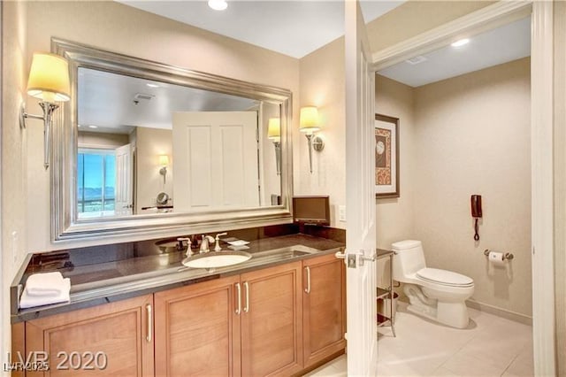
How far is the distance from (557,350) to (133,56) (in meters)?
2.81

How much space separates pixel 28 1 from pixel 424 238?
384cm

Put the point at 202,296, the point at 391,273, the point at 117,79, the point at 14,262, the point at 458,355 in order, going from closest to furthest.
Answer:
the point at 14,262 < the point at 202,296 < the point at 117,79 < the point at 458,355 < the point at 391,273

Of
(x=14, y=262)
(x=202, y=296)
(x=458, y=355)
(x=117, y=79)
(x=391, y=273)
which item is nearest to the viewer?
(x=14, y=262)

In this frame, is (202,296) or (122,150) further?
(122,150)

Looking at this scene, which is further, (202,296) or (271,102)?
(271,102)

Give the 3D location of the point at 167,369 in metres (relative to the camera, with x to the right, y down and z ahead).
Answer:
(-0.56, 0.88, 1.40)

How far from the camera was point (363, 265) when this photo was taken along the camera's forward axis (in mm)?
1490

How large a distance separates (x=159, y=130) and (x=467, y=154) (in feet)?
9.72

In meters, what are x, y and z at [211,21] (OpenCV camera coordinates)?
(-0.50, -1.18, 2.04)

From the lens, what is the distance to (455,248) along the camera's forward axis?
312cm

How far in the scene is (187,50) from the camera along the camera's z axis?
2.07 m

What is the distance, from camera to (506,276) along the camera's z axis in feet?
9.09

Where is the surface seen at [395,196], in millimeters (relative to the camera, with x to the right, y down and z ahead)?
(1221, 91, 3125)

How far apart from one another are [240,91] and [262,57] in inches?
15.2

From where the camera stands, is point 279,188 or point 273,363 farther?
point 279,188

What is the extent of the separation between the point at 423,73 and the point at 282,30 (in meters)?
1.64

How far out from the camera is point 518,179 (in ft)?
8.79

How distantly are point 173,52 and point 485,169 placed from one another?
302cm

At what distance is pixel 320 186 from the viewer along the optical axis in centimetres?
247

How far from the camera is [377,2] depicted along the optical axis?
1.87 m

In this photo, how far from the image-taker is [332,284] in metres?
2.06

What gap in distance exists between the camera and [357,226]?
4.36ft
